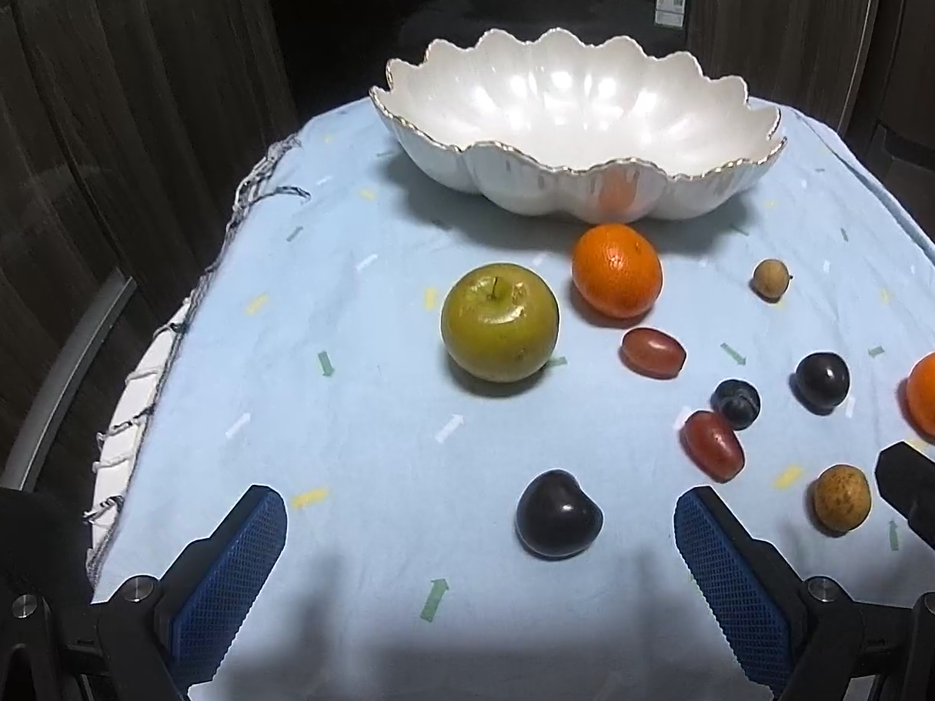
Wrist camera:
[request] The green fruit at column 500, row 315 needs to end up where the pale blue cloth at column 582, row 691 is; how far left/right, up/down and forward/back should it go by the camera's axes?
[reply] 0.024 m to the right; 0.120 m down; 0.055 m back.
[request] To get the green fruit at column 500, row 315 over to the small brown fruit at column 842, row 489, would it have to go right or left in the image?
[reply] Right.
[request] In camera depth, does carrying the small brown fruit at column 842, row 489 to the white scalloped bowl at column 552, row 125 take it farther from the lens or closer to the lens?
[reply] Farther.
